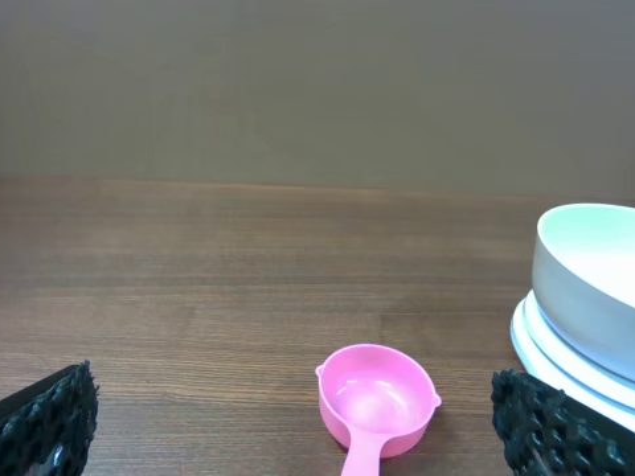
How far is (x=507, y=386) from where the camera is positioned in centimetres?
9.9

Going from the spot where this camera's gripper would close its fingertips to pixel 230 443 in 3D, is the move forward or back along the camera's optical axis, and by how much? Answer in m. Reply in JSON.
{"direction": "forward", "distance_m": 0.168}

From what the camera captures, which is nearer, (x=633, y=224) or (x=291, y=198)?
(x=633, y=224)

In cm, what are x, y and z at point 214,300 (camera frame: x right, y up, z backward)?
(-9.2, -5.6, -38.3)

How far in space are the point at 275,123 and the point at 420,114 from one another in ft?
0.633

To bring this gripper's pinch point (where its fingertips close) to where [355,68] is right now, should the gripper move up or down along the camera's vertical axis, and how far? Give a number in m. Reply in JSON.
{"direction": "up", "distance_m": 0.248}

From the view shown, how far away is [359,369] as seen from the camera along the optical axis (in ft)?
0.986

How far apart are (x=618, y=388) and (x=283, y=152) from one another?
0.453 m

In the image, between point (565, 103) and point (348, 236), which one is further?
point (565, 103)

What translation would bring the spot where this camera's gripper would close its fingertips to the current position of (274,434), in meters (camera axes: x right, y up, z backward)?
(-0.024, -0.092, -0.177)

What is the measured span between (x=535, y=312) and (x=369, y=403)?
14.8cm

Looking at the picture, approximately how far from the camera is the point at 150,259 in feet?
1.421

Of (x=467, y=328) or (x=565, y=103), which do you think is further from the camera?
(x=565, y=103)

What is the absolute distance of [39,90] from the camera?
538 mm

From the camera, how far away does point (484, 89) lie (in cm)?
56.3

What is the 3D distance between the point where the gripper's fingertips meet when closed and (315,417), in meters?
0.209

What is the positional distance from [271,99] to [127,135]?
203mm

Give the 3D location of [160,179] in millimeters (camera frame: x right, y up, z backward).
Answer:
(-225, 84, -608)

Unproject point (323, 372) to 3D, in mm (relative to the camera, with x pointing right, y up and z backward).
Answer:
(4, -87, -279)

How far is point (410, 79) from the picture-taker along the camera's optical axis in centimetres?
55.3

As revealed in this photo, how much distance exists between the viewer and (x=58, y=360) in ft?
1.020

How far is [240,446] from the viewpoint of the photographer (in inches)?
10.36

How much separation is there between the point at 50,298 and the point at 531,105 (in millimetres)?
604

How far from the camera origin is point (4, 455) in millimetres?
66

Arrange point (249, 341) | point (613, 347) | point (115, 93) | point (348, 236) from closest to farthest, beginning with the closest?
point (613, 347)
point (249, 341)
point (348, 236)
point (115, 93)

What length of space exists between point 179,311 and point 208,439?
5.14 inches

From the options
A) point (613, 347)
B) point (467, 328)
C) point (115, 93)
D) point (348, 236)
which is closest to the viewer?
point (613, 347)
